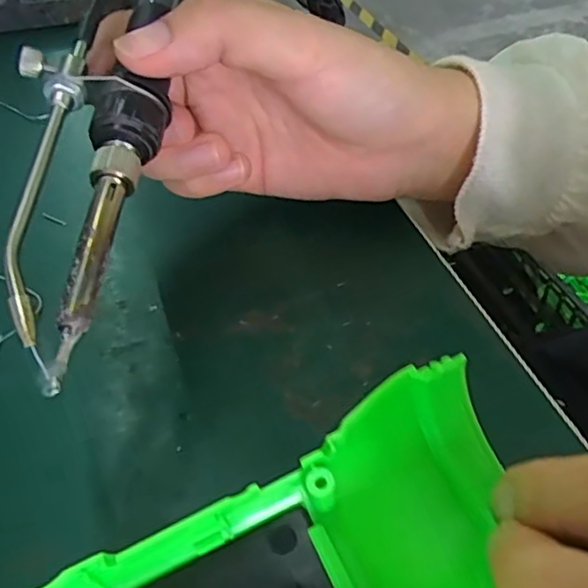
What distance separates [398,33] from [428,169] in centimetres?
184.9

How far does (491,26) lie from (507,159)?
6.511 ft

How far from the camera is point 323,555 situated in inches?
5.38

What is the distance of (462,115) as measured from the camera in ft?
0.709

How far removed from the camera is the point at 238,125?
0.743ft

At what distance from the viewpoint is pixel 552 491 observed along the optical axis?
0.122m

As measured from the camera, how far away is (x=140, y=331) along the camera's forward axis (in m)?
0.207

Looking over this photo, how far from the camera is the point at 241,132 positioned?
0.228m

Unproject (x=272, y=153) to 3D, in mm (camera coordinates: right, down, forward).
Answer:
(-8, -51, 231)

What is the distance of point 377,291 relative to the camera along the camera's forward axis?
8.57 inches

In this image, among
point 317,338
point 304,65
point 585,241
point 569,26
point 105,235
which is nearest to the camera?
point 105,235

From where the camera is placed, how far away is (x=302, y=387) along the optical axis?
0.635ft

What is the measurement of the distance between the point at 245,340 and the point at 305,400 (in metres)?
0.029

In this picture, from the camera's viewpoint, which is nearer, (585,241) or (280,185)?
(280,185)

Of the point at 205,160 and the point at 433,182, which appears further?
the point at 433,182

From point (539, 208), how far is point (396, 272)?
3.08 inches

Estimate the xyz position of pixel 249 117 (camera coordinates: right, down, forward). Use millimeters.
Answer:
(-16, -63, 225)

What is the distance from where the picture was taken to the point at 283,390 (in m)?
0.193

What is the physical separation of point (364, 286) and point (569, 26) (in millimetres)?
2124

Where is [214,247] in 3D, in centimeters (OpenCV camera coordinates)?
(-3.1, -1.8, 24.4)

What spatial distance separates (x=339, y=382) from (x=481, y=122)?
0.335 ft

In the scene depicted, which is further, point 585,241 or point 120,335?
point 585,241

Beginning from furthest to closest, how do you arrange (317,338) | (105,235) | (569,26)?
(569,26)
(317,338)
(105,235)
